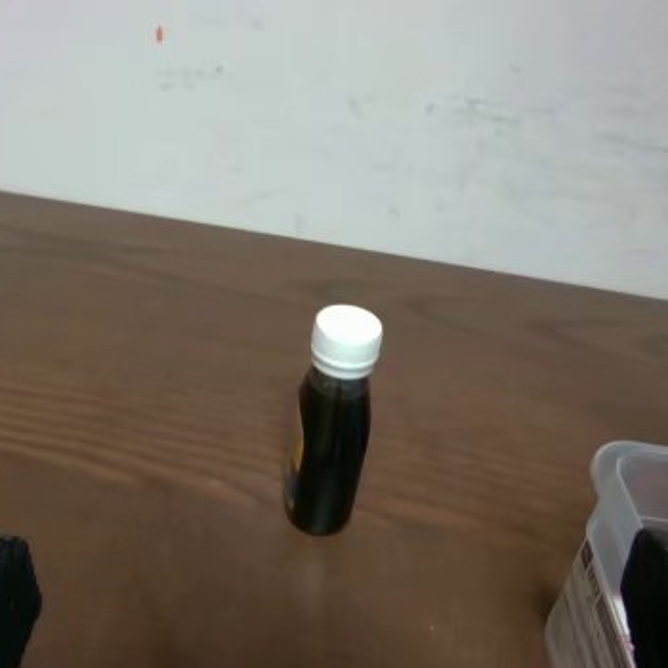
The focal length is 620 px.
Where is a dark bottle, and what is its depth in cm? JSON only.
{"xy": [346, 334], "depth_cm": 26.0}
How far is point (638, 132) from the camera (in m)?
0.536
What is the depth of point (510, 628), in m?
0.279
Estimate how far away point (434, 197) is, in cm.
58.5
